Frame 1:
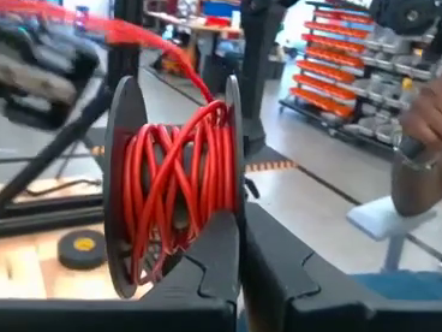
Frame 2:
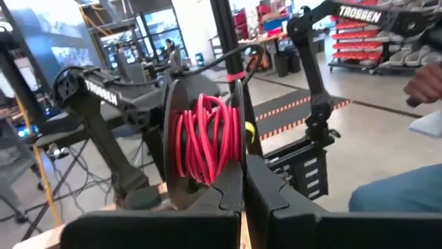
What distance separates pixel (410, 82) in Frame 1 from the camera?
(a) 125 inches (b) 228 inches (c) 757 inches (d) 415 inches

(a)

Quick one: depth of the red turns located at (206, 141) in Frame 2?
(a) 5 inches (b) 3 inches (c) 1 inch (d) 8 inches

(a)

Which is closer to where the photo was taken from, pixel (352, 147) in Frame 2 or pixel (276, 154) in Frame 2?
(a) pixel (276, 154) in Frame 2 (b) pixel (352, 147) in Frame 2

(a)

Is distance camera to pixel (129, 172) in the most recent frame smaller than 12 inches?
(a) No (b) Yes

(a)

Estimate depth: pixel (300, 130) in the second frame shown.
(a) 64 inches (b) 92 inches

(b)

